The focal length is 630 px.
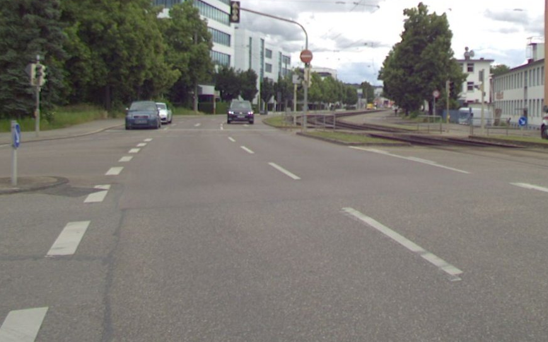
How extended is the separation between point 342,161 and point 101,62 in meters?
38.8

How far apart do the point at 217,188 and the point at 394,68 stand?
208 feet

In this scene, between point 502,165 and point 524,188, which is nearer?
point 524,188

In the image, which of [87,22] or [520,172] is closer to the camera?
[520,172]

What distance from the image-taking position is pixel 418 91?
2719 inches

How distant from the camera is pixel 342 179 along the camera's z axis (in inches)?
412

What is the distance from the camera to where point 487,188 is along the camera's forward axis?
8.95 m

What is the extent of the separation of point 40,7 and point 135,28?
14973 millimetres

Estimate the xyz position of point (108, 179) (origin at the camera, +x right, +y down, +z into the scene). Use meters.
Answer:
(-2.74, 0.12, 10.86)

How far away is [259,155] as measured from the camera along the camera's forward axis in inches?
604

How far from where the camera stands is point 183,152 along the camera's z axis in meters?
17.2

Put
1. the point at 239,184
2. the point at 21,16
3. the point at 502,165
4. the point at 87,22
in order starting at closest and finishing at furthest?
the point at 239,184
the point at 502,165
the point at 21,16
the point at 87,22

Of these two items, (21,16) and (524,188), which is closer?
(524,188)

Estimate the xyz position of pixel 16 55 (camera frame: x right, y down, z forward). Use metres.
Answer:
(-13.76, -6.13, 34.54)

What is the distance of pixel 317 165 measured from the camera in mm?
12547

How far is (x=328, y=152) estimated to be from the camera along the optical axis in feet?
51.5

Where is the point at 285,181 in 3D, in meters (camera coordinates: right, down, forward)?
(0.19, 0.15, 10.18)

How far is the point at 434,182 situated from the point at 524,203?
2.07 metres

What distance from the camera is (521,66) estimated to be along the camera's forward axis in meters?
71.9

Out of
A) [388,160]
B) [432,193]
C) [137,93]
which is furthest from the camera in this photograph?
[137,93]

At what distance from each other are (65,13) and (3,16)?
1344 centimetres

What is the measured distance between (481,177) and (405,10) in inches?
2481

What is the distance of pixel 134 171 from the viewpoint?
12446mm
